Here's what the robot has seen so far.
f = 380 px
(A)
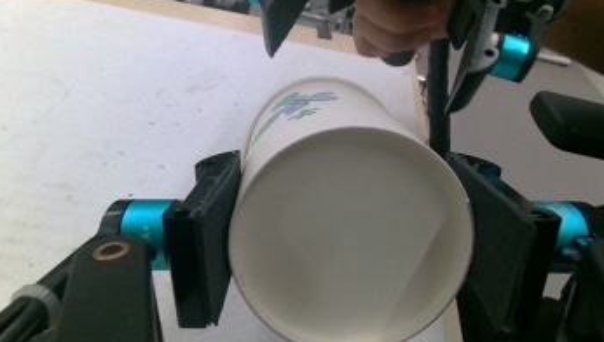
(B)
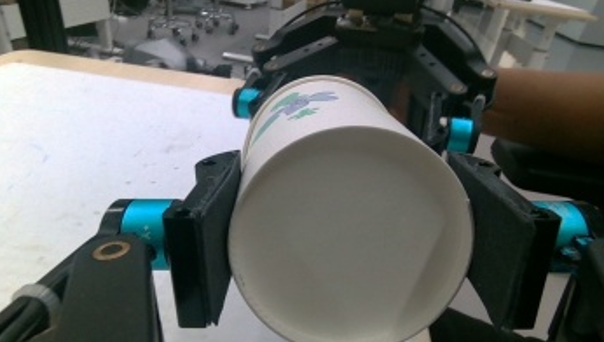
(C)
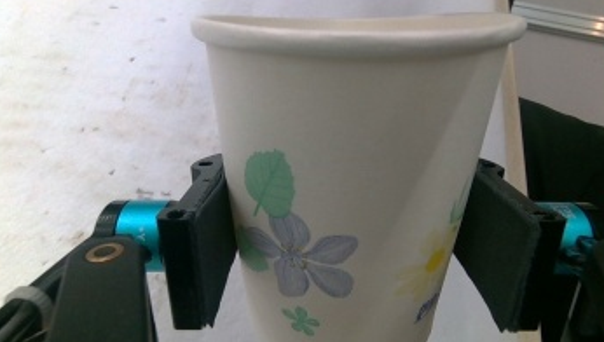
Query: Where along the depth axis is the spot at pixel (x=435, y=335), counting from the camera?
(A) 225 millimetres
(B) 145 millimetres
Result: (B) 145 millimetres
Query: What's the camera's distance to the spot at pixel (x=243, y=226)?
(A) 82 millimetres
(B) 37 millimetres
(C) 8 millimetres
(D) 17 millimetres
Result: (A) 82 millimetres
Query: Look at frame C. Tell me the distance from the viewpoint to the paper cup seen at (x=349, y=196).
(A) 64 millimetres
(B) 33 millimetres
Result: (A) 64 millimetres
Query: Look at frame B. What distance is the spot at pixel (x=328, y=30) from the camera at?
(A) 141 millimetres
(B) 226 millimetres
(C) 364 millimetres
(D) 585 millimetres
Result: (B) 226 millimetres
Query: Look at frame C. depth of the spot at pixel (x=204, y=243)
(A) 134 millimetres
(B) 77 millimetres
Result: (B) 77 millimetres
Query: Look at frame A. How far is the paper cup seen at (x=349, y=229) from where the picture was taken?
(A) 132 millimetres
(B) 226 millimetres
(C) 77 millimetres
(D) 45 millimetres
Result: (C) 77 millimetres
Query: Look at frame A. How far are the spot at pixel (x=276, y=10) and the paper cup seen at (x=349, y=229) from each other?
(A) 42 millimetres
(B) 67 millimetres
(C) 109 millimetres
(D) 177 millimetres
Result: (C) 109 millimetres
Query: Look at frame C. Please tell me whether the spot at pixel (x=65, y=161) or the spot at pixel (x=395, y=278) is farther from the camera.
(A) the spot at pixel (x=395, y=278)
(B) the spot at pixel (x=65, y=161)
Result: (B) the spot at pixel (x=65, y=161)
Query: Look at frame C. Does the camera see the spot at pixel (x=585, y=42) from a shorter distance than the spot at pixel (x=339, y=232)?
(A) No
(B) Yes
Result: (A) No
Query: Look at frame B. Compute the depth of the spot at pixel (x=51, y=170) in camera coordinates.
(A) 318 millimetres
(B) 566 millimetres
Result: (A) 318 millimetres
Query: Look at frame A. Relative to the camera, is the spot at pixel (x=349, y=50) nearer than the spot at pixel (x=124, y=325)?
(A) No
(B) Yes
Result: (A) No
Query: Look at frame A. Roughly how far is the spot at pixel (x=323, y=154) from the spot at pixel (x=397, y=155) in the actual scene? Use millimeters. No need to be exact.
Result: 14 millimetres
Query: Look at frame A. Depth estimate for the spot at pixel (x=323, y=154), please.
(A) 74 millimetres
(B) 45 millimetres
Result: (A) 74 millimetres
